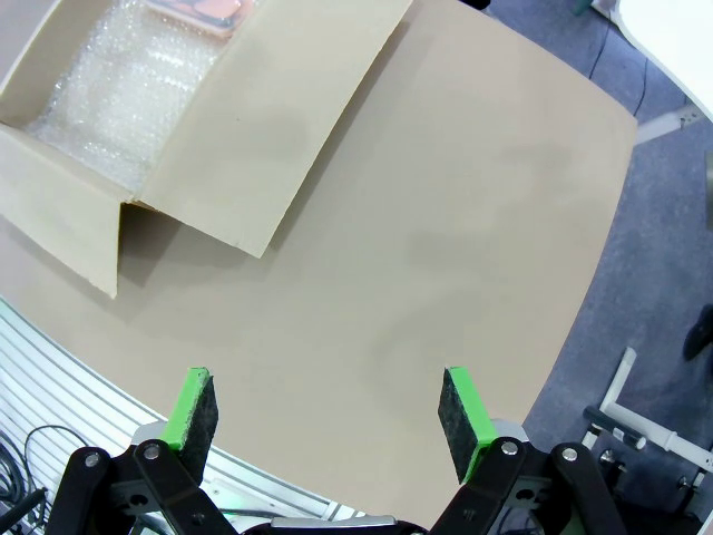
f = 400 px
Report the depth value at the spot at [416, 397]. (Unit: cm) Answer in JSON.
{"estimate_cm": 41.6}

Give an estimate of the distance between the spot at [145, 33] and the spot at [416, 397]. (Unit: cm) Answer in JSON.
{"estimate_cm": 53.6}

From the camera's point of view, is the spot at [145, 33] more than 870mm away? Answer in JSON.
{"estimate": false}

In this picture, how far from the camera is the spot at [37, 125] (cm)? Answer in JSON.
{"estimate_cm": 36.0}

